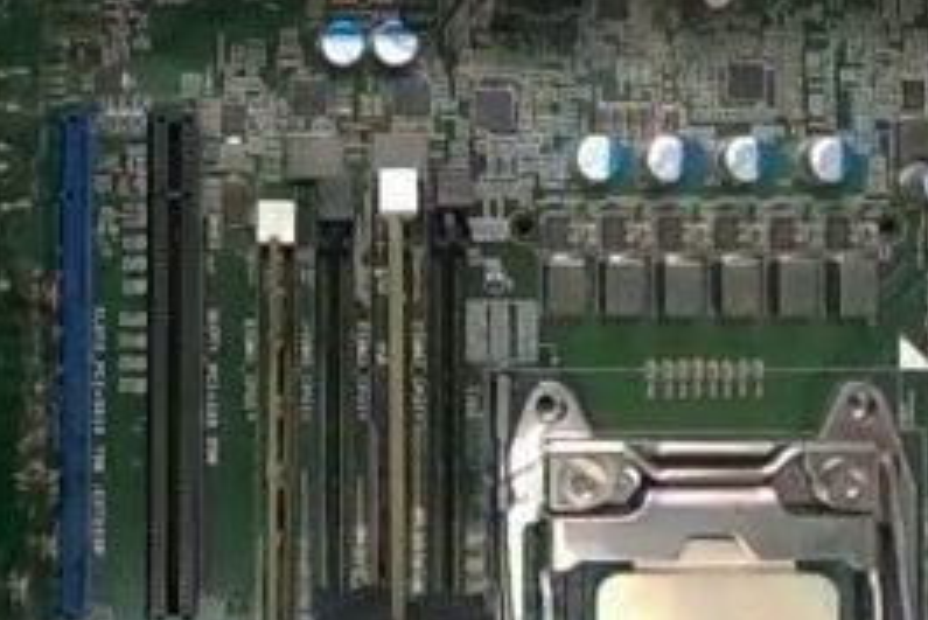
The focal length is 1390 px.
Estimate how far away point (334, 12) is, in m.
0.25
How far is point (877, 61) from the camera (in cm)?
25.4
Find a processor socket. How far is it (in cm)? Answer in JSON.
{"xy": [705, 607], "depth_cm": 24.3}
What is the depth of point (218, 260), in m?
0.25
